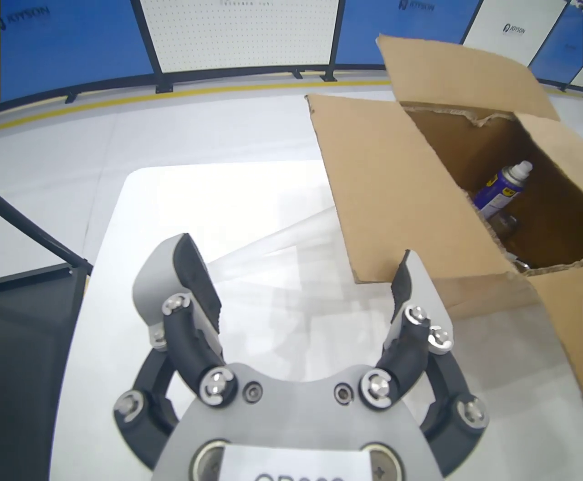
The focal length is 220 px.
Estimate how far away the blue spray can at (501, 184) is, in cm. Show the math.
Real size ≈ 4.3 cm
Edge pixels: (494, 176), (514, 198)
Apparent size = √((514 - 494)² + (198 - 176)²) = 30 px
Distance from the camera = focal length · real size / apparent size = 220 · 4.3 / 30 = 31.5 cm
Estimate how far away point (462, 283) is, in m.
0.15
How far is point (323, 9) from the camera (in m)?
1.58
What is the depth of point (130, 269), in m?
0.29
